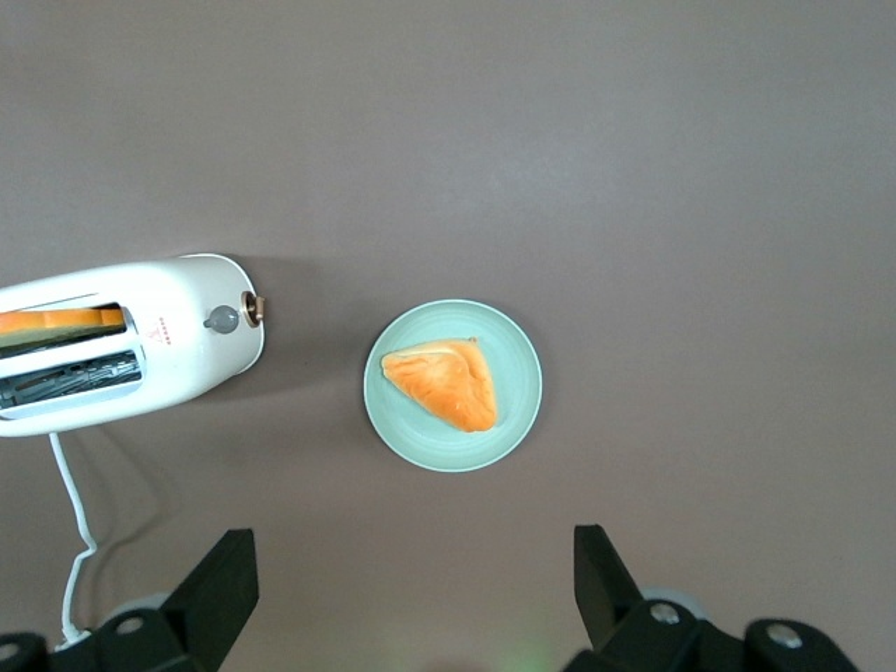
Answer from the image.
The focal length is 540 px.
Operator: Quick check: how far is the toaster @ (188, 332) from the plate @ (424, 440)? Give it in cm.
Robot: Approximately 28.8 cm.
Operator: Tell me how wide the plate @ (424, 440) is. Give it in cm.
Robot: Approximately 20.0 cm.
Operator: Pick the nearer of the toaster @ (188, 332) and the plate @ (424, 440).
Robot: The toaster.
